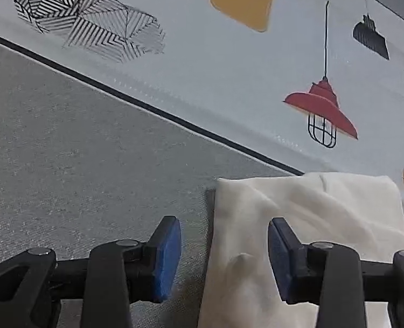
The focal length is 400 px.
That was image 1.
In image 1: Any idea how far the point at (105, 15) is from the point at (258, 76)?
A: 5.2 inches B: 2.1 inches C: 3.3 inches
A
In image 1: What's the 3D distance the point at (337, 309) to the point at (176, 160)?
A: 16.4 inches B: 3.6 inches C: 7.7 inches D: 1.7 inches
C
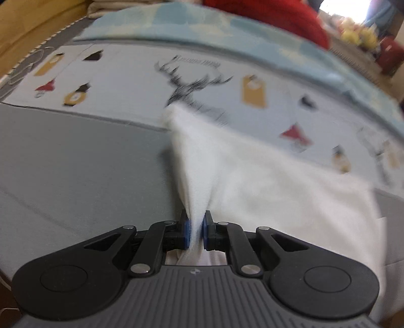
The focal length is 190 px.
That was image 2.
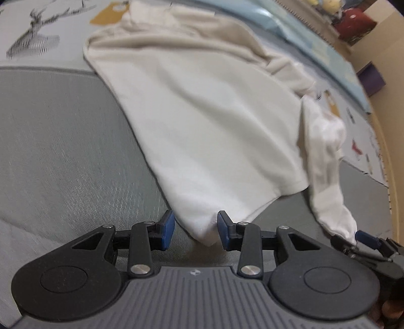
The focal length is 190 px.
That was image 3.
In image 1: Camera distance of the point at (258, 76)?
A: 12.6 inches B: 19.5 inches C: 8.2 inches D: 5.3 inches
A
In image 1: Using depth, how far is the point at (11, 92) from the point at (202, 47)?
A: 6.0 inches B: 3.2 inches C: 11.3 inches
A
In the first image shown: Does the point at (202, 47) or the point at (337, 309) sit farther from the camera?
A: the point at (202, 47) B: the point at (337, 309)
A
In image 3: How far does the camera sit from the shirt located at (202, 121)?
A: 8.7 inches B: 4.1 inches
A
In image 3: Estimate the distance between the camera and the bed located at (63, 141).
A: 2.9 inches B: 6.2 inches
B
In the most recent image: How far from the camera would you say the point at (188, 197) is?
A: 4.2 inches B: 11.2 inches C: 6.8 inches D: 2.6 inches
C
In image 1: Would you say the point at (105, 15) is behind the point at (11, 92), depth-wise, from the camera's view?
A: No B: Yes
B
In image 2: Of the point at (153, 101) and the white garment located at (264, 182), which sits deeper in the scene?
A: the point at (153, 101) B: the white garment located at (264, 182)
A
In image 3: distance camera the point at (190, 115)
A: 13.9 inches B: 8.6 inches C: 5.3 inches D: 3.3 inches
B
